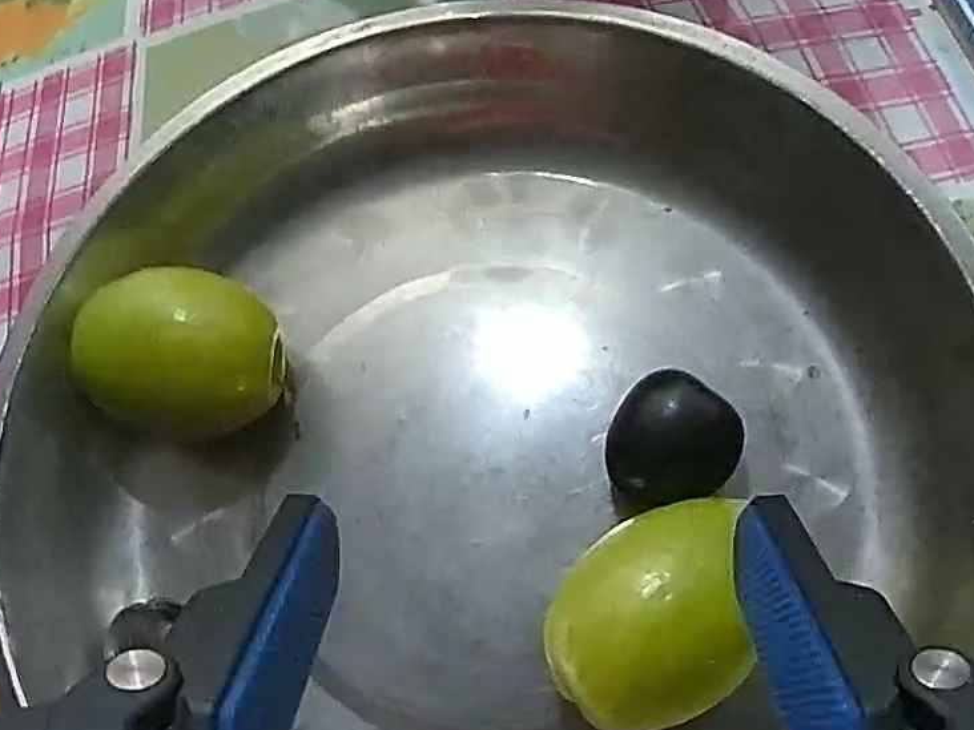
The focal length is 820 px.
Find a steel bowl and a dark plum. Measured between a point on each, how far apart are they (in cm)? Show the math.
Steel bowl: pixel (934, 241), depth ≈ 16.4 cm
Dark plum: pixel (675, 436), depth ≈ 16.1 cm
Gap in the image plane ≈ 7.2 cm
Depth gap = 16.4 - 16.1 = 0.3 cm
Total distance = √(gap in the image plane² + depth gap²) = √(7.2² + 0.3²) = 7.2 cm
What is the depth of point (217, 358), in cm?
16.5
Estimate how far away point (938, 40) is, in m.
0.226
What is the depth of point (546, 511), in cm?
17.9
